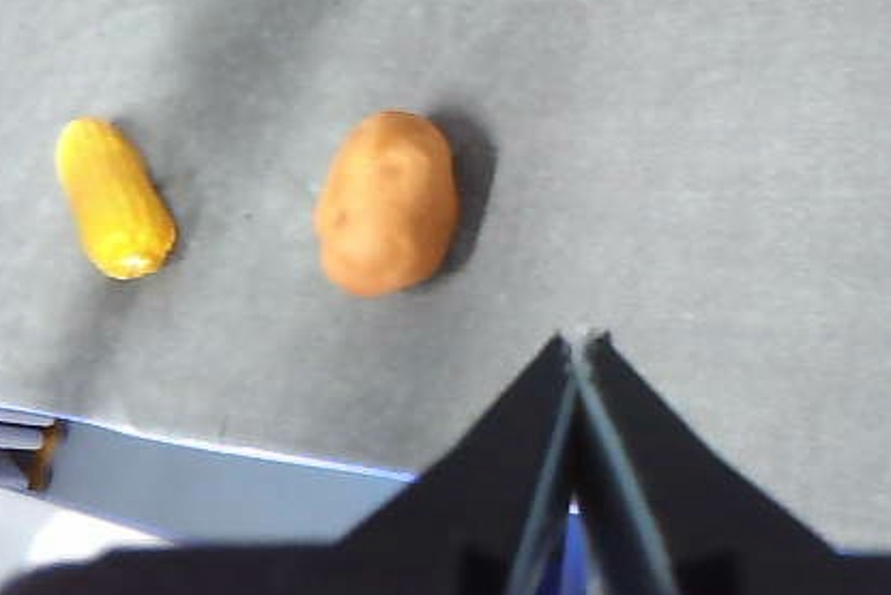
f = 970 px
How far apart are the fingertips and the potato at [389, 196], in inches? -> approx 12.5 in
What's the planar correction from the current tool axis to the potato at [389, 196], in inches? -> left 3.5 in and down 3.8 in
